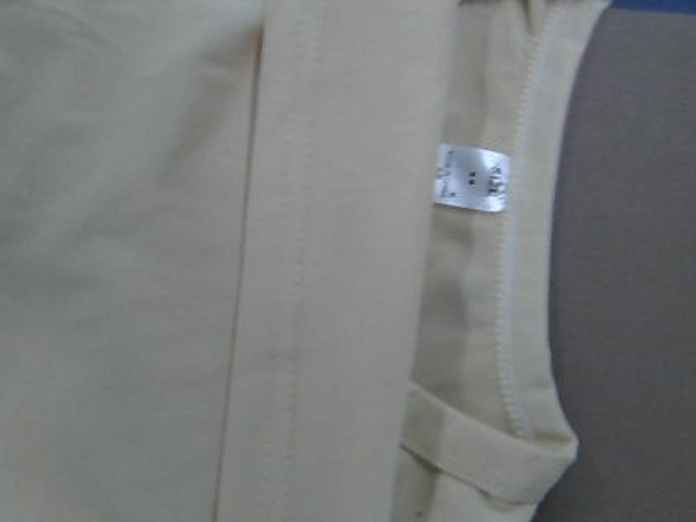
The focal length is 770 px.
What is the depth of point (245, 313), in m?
0.24
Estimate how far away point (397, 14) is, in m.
0.26
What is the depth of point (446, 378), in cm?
24.1
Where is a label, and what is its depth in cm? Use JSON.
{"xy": [472, 175], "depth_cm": 25.2}
